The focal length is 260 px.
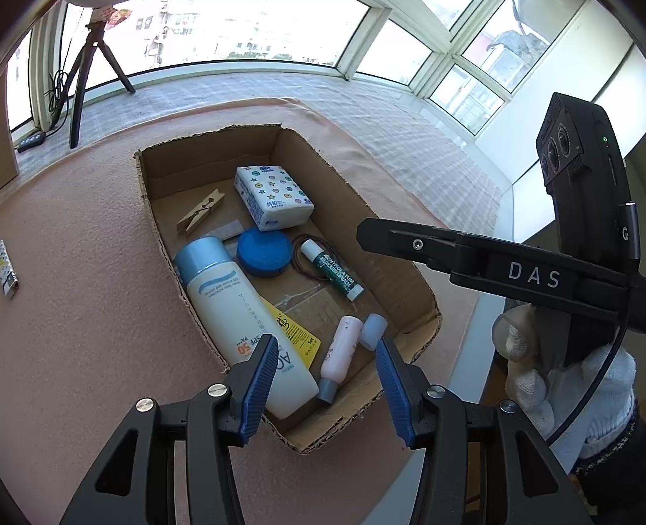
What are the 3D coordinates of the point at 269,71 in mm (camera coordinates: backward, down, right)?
(-538, -514, -145)

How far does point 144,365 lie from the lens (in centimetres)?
14.4

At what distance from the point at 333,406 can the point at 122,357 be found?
0.538ft

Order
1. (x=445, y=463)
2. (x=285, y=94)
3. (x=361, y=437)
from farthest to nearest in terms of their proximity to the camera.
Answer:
(x=285, y=94) > (x=361, y=437) > (x=445, y=463)

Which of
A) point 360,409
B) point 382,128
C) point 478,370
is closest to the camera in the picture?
point 360,409

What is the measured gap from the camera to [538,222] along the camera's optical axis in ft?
1.765

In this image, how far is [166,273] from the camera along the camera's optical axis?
189 mm

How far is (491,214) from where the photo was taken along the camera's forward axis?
591mm

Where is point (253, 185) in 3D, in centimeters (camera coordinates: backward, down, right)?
(-22.4, -7.1, -6.4)

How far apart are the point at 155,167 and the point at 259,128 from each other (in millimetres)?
115

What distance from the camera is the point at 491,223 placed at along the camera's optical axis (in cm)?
54.8

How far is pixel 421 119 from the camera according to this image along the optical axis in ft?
2.706

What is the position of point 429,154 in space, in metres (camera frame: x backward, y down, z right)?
(-0.602, -0.292, 0.283)

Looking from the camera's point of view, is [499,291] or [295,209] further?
[295,209]

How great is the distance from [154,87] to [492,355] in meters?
0.754

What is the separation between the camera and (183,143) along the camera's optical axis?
0.633 ft

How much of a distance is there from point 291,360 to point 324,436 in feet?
0.190

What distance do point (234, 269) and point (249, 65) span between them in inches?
24.10

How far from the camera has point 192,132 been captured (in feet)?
0.965

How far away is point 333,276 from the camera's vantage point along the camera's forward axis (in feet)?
0.765

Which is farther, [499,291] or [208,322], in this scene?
[208,322]

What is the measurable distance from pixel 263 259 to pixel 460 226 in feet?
1.314

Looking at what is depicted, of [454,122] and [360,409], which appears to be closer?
[360,409]
